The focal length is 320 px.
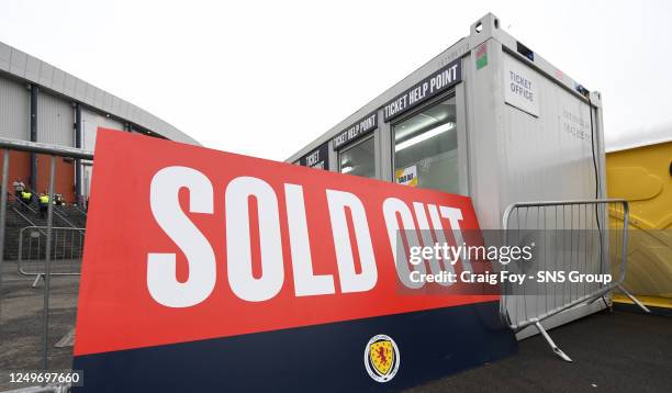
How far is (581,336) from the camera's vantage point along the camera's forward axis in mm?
2715

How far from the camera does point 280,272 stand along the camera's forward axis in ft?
5.16

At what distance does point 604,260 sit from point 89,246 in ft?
15.6

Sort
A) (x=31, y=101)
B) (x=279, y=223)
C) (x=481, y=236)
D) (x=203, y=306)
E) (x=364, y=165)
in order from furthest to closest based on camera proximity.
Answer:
(x=31, y=101) > (x=364, y=165) > (x=481, y=236) > (x=279, y=223) > (x=203, y=306)

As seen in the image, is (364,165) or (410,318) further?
(364,165)

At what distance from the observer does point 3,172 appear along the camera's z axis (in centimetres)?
155

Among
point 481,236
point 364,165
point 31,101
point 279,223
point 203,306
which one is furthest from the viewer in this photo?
point 31,101

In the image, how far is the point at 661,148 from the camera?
3637mm

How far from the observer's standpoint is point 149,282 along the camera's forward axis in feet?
4.16

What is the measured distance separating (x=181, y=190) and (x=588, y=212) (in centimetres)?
406

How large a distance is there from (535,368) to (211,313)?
205cm

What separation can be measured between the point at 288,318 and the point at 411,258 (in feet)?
3.18

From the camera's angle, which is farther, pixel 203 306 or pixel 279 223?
pixel 279 223

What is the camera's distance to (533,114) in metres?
3.02

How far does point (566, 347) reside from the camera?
2453 mm

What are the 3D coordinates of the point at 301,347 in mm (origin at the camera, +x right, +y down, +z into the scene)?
(-163, 712, 1489)

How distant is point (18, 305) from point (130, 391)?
4.58 metres

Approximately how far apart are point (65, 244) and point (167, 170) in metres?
5.14

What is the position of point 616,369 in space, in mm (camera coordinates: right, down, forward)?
(1817, 1120, 2045)

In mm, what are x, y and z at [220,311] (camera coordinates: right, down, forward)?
(-500, 495, 1363)

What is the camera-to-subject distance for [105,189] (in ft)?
4.19

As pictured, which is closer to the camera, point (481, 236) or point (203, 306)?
point (203, 306)

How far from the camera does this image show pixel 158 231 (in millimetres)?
1339
